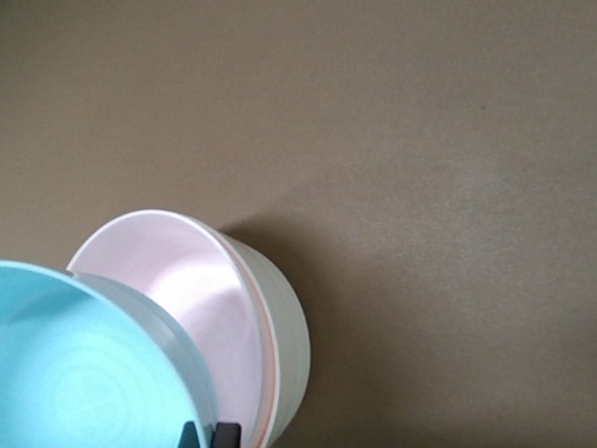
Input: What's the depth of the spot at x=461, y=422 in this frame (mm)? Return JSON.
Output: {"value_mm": 198}
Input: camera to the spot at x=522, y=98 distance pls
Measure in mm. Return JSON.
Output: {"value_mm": 197}
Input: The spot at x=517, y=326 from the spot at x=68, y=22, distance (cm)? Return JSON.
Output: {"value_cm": 31.0}
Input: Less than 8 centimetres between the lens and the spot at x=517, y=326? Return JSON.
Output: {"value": false}
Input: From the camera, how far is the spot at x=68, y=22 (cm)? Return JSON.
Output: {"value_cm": 33.0}
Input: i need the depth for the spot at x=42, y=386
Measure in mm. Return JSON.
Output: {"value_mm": 181}
